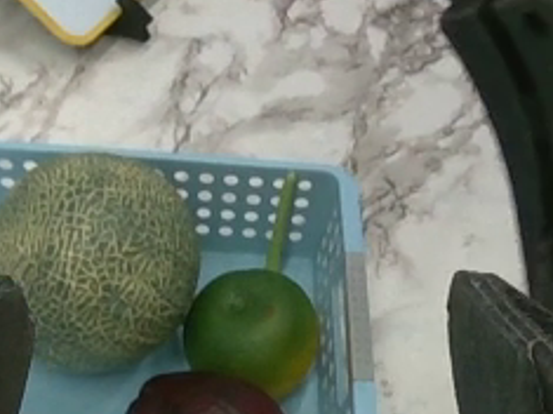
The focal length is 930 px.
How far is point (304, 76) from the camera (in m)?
0.729
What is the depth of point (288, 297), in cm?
51.8
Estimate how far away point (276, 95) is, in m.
0.711
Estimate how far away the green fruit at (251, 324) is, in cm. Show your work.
Actual size ≈ 7.3 cm
Opposite edges: (194, 304), (317, 349)
Size in the image = √((317 − 194)² + (349 − 304)²) = 131 px
Depth = focal length × actual size / size in the image = 930 × 7.3 / 131 = 51.8 cm
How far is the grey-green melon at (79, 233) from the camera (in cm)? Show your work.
Actual size ≈ 11.2 cm
Opposite edges: (36, 169), (156, 347)
Size in the image = √((156 − 36)² + (347 − 169)²) = 215 px
Depth = focal length × actual size / size in the image = 930 × 11.2 / 215 = 48.4 cm
